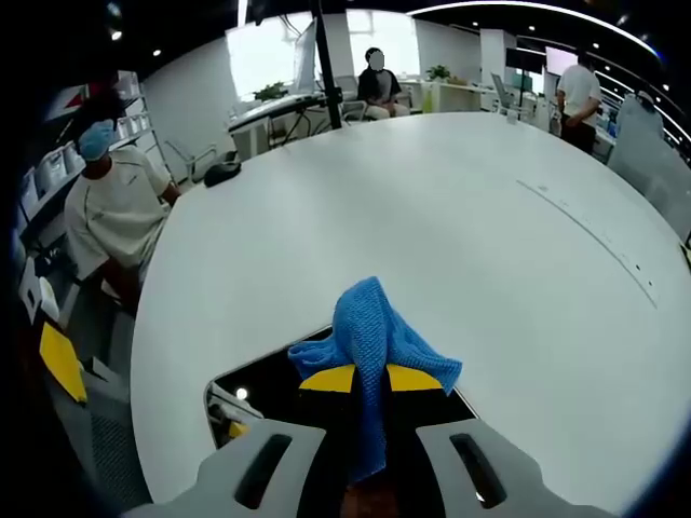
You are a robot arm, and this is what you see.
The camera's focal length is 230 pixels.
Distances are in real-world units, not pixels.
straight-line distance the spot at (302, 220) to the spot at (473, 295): 19.4 cm
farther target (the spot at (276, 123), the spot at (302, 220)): the spot at (276, 123)
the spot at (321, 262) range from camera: 20.4 cm
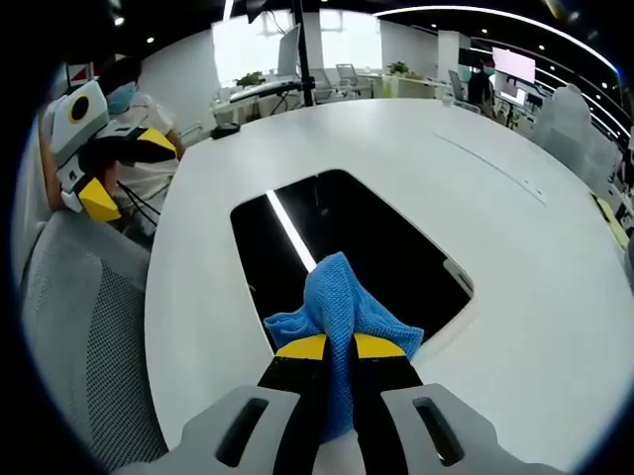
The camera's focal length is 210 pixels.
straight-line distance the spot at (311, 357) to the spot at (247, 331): 8.3 cm
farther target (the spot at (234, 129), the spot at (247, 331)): the spot at (234, 129)
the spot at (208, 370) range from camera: 11.9 cm
